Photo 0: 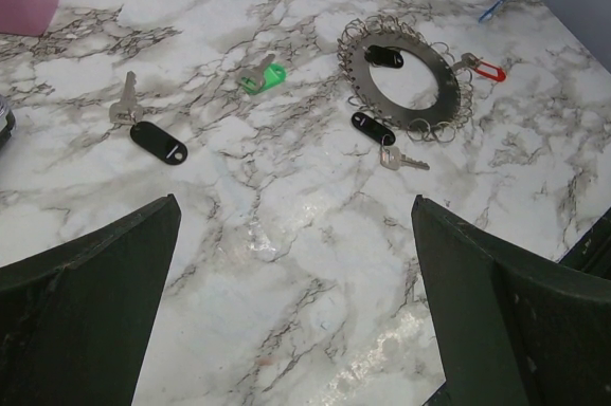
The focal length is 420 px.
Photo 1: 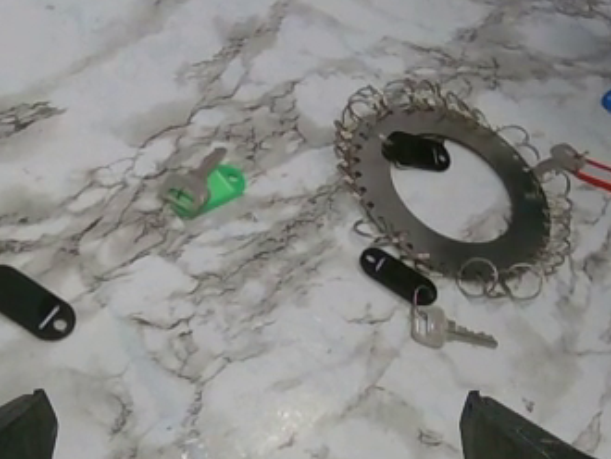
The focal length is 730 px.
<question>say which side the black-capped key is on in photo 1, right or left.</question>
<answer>left</answer>
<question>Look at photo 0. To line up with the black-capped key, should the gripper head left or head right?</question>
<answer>left</answer>
